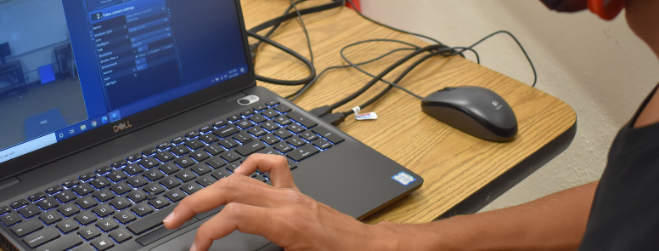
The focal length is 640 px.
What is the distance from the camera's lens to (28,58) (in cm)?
70

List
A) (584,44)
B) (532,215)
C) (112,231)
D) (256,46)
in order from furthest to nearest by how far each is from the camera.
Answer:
(584,44) > (256,46) > (532,215) > (112,231)

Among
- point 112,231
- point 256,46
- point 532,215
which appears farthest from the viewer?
point 256,46

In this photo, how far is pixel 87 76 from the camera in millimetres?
754

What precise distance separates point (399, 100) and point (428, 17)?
0.70 m

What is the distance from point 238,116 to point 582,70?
2.70 ft

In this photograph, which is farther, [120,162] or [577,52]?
[577,52]

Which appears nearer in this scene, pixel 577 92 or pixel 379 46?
pixel 379 46

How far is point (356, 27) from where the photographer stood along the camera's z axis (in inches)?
47.9

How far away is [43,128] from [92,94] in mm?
71

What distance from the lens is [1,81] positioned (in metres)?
0.69

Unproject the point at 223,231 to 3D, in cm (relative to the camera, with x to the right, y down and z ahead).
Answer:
(-10, 10, 61)

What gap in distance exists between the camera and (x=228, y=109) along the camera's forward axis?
878 millimetres

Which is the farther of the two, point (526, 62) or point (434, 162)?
point (526, 62)

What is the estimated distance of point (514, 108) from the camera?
0.99 m

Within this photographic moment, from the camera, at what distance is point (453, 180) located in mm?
824

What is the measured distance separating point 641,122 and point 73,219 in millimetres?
553

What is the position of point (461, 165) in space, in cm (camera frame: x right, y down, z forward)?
(17, 5, 85)

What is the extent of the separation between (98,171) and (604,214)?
53cm

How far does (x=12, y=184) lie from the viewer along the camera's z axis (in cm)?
71

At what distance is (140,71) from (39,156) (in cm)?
16

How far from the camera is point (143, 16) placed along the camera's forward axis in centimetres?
79

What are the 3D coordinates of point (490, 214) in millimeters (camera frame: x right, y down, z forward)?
(191, 106, 777)
